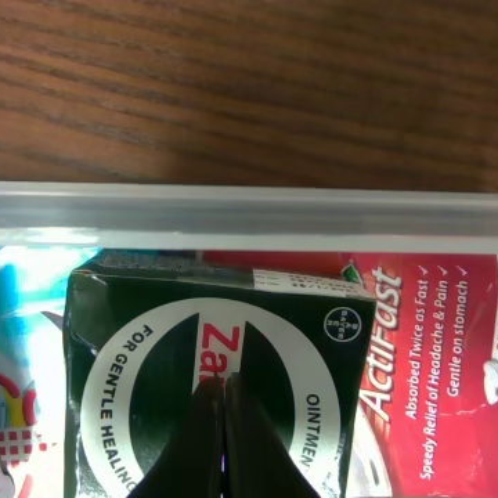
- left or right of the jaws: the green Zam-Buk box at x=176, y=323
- In this image, the green Zam-Buk box at x=176, y=323 sits on the gripper's left.
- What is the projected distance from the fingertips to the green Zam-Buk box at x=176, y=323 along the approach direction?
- Depth-wise, along the approach, the green Zam-Buk box at x=176, y=323 lies in front of the fingers by 1.3 cm.
